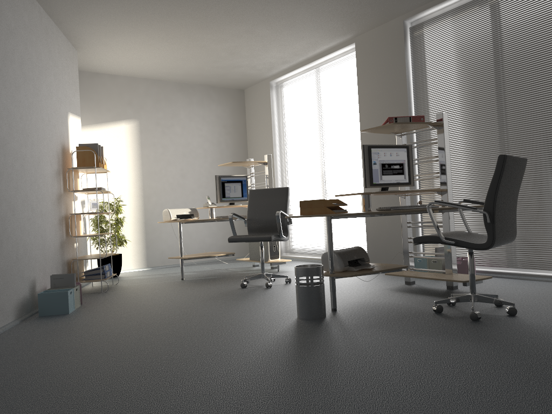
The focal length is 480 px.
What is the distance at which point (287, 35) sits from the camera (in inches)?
238

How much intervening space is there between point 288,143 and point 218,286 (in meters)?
3.37

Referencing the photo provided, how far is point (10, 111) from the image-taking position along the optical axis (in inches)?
155

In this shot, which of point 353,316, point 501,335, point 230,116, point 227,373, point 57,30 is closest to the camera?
point 227,373

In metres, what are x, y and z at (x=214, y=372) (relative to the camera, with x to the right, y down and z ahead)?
(-0.30, 0.81, 2.35)

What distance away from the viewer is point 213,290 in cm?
494

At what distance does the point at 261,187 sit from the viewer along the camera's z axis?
822cm

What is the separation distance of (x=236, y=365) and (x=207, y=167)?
5908mm

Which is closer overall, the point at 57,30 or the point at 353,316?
the point at 353,316

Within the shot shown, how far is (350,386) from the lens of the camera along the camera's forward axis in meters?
2.06

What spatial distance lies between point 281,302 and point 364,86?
10.9ft

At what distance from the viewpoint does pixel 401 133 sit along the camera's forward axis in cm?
460

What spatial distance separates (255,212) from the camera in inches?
212

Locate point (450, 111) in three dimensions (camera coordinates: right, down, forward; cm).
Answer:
(190, -104, 520)

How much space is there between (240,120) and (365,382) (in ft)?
22.5

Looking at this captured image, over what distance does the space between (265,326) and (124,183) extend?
4.75m

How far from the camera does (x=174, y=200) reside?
771cm

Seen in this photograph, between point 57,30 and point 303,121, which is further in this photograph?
point 303,121

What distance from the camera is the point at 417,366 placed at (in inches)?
89.3

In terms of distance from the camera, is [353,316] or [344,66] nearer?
[353,316]

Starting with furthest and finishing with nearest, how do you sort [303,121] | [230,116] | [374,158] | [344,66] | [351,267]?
[230,116] > [303,121] > [344,66] > [374,158] > [351,267]

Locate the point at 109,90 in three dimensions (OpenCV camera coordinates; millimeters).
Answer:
(-2509, -1747, 7189)

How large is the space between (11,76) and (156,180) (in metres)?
3.62
